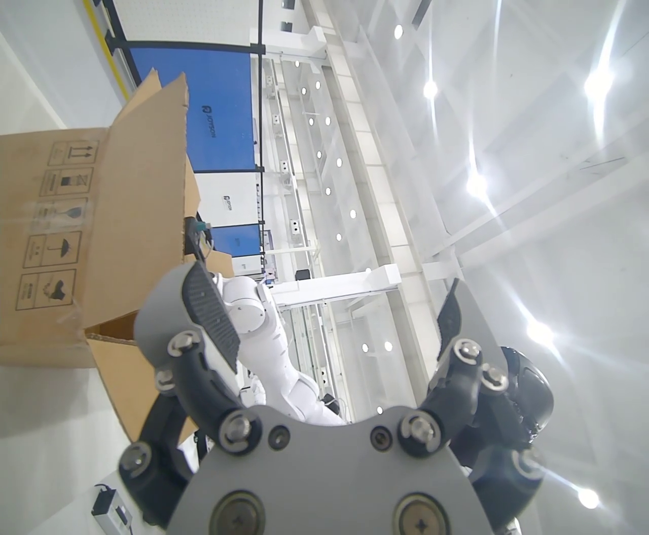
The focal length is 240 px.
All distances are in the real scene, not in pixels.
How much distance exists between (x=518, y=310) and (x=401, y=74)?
5055 millimetres

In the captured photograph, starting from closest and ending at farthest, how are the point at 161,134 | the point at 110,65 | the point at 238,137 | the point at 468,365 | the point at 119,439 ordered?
the point at 468,365
the point at 161,134
the point at 119,439
the point at 110,65
the point at 238,137

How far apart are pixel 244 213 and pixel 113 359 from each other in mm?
3953

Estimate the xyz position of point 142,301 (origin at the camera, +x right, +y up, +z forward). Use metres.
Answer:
(-0.146, -0.026, 0.181)

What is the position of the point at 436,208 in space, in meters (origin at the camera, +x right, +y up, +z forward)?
(1.995, 1.102, 4.575)

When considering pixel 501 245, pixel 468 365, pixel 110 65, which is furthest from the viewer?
pixel 501 245

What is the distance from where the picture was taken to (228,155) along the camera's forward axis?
2795mm

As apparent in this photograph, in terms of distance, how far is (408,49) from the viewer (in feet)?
15.024

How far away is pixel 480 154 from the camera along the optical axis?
3.962 metres

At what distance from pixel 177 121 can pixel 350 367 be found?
269.12 inches

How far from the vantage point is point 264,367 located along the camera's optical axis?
47.6cm

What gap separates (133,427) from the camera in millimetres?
186

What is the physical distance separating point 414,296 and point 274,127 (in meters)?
6.168

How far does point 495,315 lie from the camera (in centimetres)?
407.0

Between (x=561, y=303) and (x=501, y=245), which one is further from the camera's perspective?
(x=501, y=245)

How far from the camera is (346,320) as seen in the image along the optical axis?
6801 mm

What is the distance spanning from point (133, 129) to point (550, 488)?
5.815 m

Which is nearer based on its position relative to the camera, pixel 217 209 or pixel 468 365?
pixel 468 365

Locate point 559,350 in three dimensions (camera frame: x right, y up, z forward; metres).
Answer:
(3.244, -1.200, 3.253)

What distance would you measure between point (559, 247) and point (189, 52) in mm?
4680

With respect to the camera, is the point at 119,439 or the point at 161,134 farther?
the point at 119,439

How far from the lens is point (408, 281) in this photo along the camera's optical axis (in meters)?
5.010

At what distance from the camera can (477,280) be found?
4283 mm
